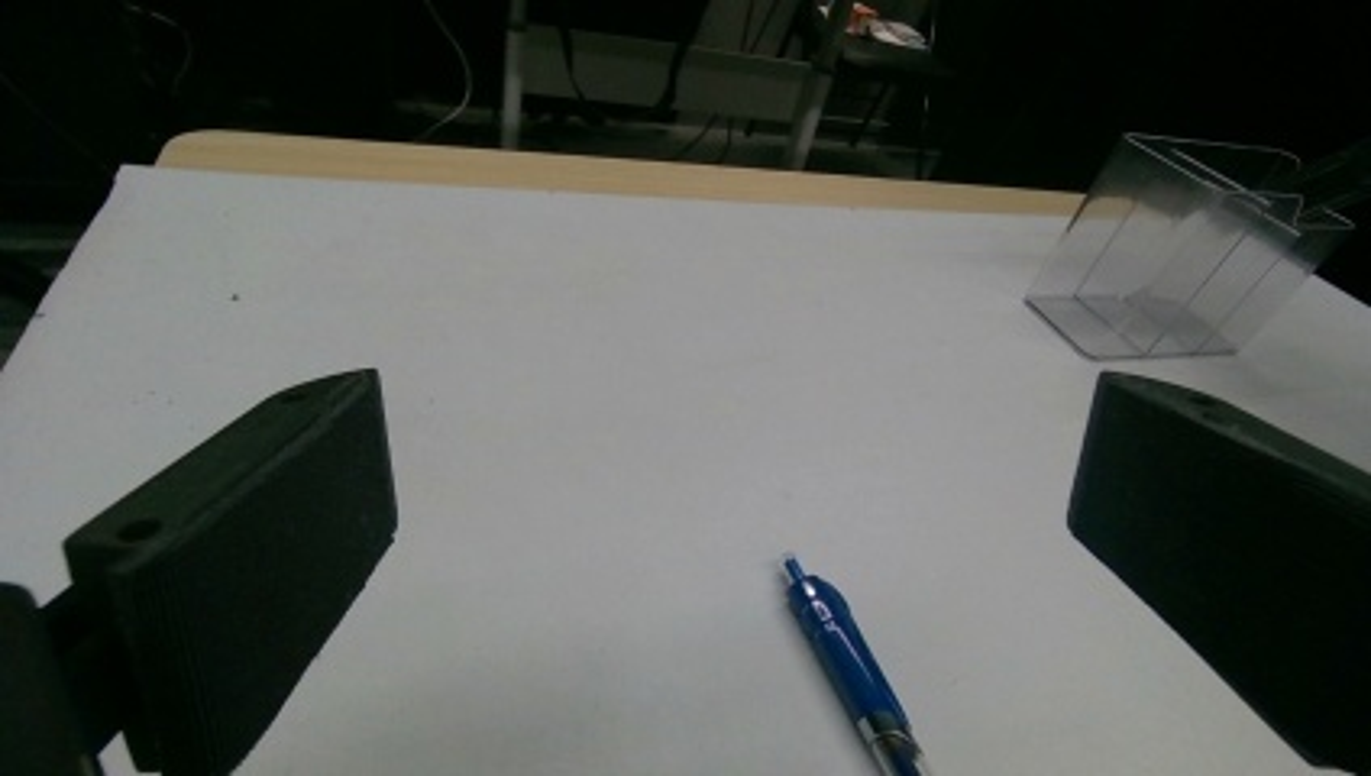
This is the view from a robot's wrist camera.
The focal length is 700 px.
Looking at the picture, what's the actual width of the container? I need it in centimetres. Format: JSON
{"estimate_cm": 15.6}
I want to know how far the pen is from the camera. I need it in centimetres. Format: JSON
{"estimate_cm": 20.1}
